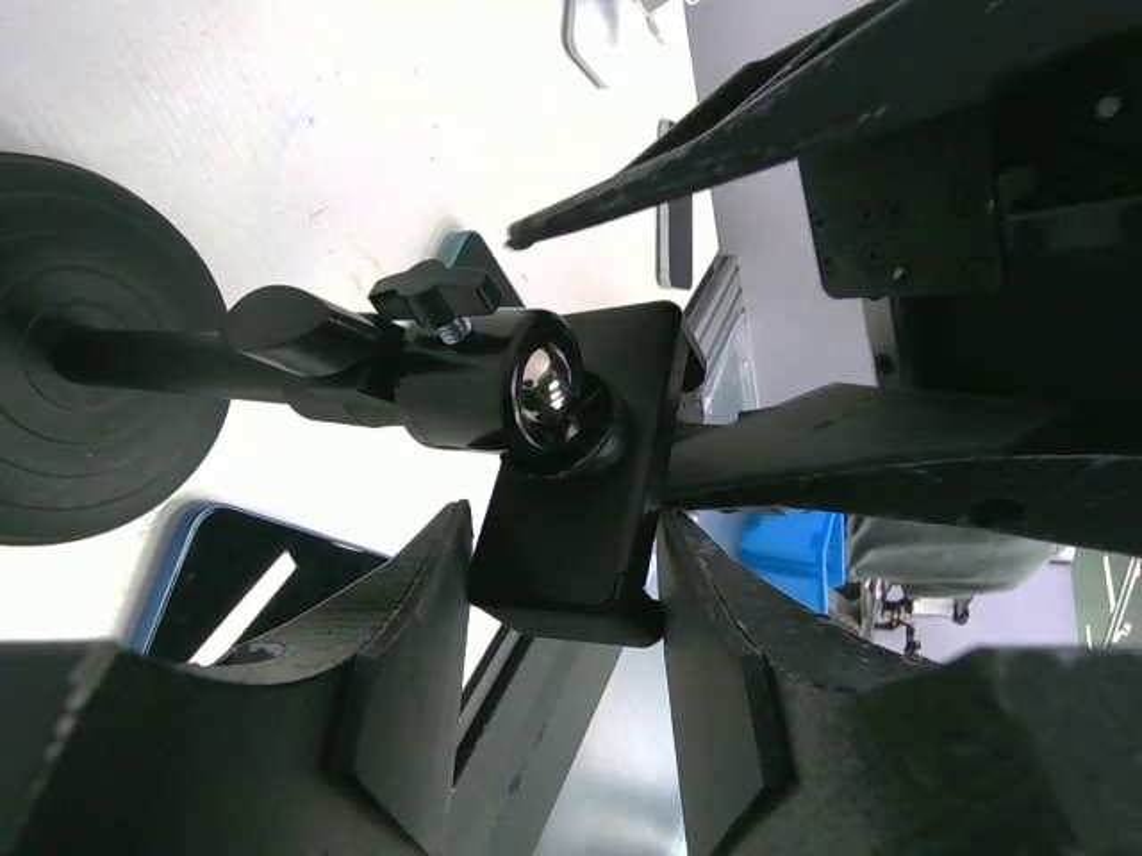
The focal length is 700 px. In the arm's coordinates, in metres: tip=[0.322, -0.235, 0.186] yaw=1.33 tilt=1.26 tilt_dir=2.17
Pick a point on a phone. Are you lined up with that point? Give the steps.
Phone: at (239, 571)
Spot straight below the gripper: (119, 471)
Offset right in the image ≈ 0.045 m
Offset up in the image ≈ -0.046 m
Image right, in the arm's axes = (cos(yaw), sin(yaw)) = (cos(1.33), sin(1.33)) = (0.238, 0.971)
Image up, in the arm's axes = (-sin(yaw), cos(yaw)) = (-0.971, 0.238)
Move = offset right · image right + offset up · image up = 0.045 · (0.238, 0.971) + (-0.046) · (-0.971, 0.238) = (0.055, 0.033) m
Target = tip + move = (0.322, -0.235) + (0.055, 0.033) = (0.377, -0.202) m
Distance to move = √(0.055² + 0.033²) = 0.064 m
Lined up (within 0.02 m)? 0.064 ≥ 0.02, so no
